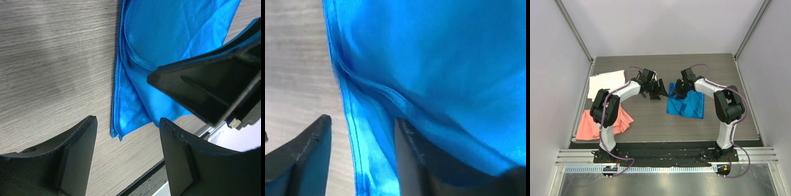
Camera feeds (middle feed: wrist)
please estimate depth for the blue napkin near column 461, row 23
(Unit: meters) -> 0.127 meters.
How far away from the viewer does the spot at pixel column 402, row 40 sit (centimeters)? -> 14.5 centimeters.
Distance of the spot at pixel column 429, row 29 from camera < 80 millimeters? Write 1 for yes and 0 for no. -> 0
